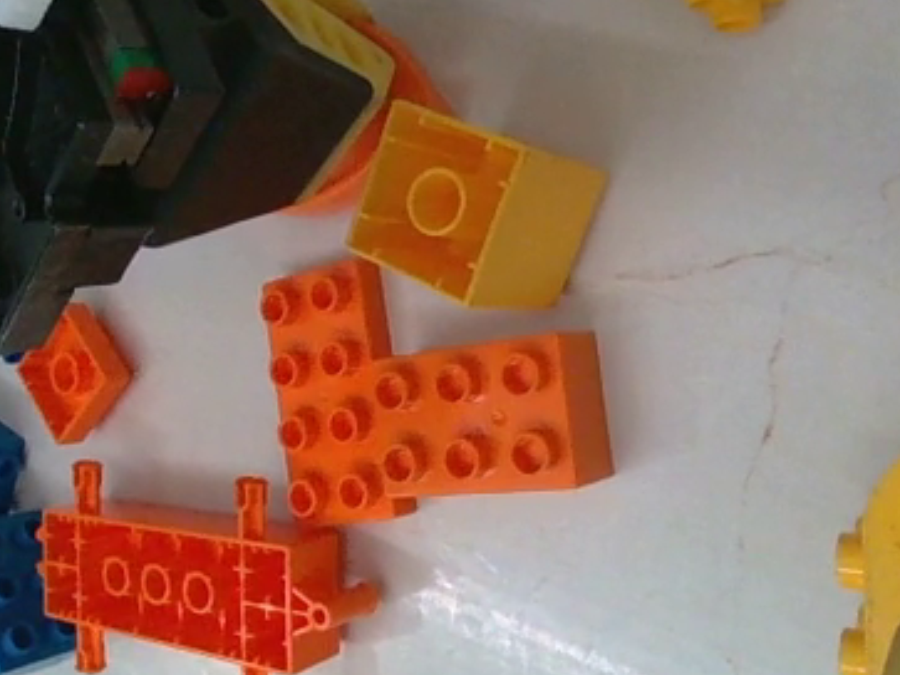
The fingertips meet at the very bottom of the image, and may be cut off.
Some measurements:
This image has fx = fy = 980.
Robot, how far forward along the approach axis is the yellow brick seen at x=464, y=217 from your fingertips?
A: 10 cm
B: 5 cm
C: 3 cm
A
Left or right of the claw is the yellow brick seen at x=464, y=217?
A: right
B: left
A
